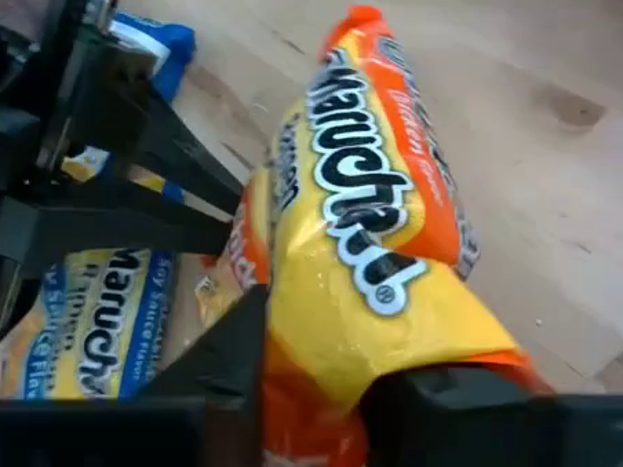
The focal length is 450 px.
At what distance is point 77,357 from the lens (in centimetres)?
17.9

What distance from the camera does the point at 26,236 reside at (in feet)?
0.439

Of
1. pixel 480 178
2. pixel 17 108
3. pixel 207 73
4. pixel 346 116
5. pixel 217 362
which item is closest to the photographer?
pixel 217 362

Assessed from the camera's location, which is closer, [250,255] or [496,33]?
[250,255]

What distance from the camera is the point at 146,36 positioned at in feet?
0.766

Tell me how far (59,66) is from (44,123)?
0.70 inches

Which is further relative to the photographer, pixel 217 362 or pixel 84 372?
pixel 84 372

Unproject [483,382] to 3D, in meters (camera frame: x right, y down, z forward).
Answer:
(0.023, 0.021, 0.065)

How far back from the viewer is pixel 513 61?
0.156 metres

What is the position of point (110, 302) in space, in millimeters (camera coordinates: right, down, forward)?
(-86, 30, 186)

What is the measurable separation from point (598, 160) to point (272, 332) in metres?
0.111

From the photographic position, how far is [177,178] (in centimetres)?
15.4

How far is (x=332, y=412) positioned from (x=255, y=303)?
0.027m

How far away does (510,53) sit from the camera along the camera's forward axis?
0.157 metres

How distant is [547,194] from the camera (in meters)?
0.139

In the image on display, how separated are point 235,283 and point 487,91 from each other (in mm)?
106

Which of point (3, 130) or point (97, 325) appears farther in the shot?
point (97, 325)

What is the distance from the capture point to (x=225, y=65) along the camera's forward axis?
0.234m

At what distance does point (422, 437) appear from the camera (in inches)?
2.45

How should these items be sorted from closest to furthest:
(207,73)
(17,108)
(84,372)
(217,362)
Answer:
(217,362), (17,108), (84,372), (207,73)

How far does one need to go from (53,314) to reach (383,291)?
6.79 inches

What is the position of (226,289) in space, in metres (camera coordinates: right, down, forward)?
(-0.024, 0.016, 0.127)

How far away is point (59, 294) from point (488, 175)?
17.8 centimetres
